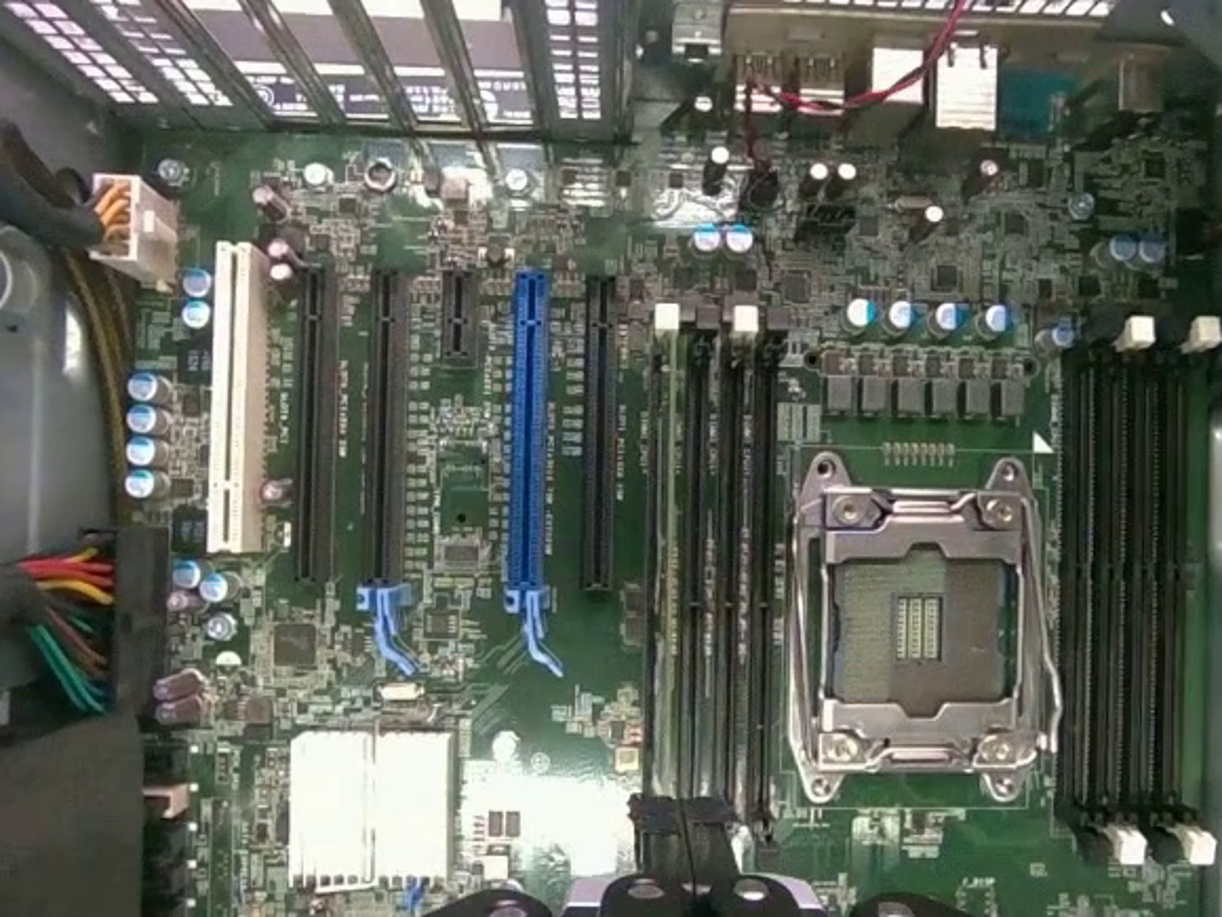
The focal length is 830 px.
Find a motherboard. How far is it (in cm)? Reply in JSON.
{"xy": [597, 479], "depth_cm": 24.4}
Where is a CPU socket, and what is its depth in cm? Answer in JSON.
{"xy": [921, 665], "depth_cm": 24.6}
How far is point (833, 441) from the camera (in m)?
0.249
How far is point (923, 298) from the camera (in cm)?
25.1
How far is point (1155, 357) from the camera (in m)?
0.243
